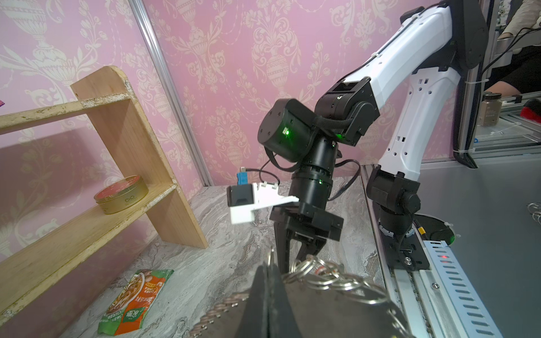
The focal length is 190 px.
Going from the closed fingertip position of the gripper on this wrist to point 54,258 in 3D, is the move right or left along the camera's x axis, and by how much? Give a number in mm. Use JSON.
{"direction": "left", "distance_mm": 361}

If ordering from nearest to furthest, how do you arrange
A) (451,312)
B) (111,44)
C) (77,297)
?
(451,312) → (77,297) → (111,44)

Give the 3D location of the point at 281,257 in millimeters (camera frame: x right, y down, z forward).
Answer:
(18, 114, 253)

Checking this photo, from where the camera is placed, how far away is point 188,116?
34.10 inches

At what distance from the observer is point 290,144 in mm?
249

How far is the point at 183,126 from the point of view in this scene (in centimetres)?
86.6

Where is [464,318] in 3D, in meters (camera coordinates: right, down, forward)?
(0.300, 0.218, 0.290)

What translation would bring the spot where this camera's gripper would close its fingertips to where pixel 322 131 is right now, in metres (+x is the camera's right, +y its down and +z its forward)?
(0.079, -0.097, 0.178)

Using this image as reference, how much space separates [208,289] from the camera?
0.45 m

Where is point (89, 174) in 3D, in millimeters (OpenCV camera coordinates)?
(-519, 24, 549)

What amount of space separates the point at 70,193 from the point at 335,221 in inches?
26.47

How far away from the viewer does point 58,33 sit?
50.9 centimetres

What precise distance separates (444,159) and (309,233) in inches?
25.96

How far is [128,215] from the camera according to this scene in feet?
1.28

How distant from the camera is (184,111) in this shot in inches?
33.73

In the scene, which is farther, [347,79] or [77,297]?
[77,297]

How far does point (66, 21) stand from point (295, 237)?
80.2 centimetres

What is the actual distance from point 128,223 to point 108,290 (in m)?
0.30

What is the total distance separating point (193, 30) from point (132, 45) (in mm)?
224

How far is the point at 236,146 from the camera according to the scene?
865 mm

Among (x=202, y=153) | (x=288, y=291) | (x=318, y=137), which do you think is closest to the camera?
(x=288, y=291)

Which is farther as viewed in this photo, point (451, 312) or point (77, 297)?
point (77, 297)

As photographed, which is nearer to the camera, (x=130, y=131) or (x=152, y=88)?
(x=130, y=131)

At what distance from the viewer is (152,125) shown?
2.446 feet

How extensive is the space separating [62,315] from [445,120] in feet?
3.88

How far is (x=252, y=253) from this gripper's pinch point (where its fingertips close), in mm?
446

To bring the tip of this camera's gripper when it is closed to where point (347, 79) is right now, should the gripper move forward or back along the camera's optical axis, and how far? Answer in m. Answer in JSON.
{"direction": "forward", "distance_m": 0.208}
